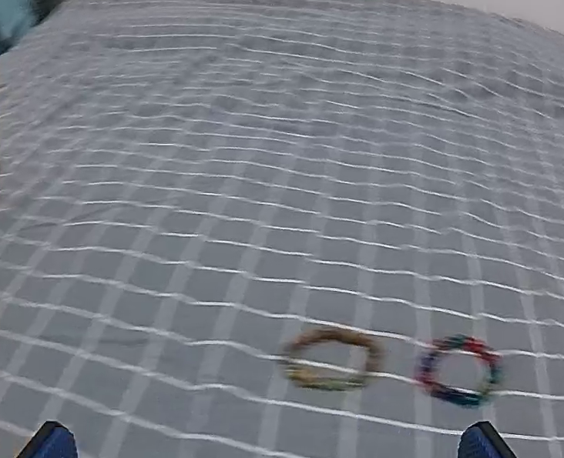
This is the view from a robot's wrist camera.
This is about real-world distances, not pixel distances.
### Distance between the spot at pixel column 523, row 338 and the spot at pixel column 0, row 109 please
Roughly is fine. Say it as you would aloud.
eight hundred eighteen millimetres

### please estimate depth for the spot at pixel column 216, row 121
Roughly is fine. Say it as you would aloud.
six hundred forty-seven millimetres

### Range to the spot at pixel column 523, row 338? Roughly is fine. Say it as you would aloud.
three hundred forty-five millimetres

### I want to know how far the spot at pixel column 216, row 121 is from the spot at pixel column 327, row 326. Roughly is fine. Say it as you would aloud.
three hundred ninety-four millimetres

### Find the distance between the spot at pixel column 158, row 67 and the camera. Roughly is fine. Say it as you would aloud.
eight hundred five millimetres

